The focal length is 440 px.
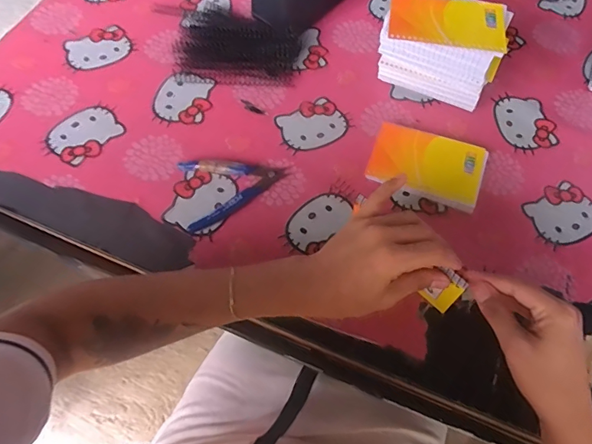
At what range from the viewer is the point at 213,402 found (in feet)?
1.927

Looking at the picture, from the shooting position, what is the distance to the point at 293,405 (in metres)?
0.539

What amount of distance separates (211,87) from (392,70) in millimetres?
237

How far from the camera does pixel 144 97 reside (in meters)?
0.588

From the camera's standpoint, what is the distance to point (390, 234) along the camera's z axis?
1.167 feet

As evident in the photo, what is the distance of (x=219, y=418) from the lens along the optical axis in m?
0.567

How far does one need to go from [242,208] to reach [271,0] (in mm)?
279

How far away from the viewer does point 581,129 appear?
1.681 ft

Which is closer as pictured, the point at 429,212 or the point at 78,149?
the point at 429,212

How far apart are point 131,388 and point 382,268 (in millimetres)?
1186

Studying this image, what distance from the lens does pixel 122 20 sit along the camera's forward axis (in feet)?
2.132

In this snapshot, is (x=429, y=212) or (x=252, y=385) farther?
(x=252, y=385)

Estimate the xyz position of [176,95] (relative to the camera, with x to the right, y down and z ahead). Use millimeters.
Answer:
(-150, -165, 585)

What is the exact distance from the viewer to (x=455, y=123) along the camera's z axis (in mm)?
531

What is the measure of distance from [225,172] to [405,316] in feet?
0.855

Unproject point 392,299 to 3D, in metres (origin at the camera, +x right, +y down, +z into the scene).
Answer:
(0.084, 0.066, 0.369)

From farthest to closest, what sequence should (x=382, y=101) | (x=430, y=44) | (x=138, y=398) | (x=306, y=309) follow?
(x=138, y=398) → (x=382, y=101) → (x=430, y=44) → (x=306, y=309)

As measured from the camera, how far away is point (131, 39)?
632 mm

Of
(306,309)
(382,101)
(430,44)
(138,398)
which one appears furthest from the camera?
(138,398)

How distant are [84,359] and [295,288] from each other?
7.17 inches

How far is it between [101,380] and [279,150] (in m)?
1.096

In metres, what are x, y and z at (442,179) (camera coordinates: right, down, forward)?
(0.173, -0.050, 0.490)
